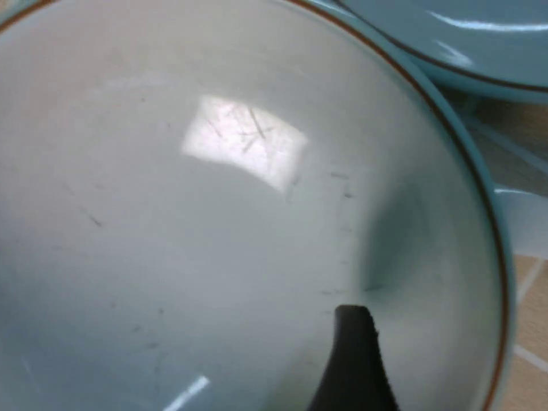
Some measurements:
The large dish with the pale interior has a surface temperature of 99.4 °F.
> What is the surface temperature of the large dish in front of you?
The large dish has a surface temperature of 99.4 °F.
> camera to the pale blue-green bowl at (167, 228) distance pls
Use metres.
0.140 m
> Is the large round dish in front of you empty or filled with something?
The large round dish is empty.
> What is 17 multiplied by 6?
102
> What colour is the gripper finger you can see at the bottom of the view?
Black
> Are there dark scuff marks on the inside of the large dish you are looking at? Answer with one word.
Yes
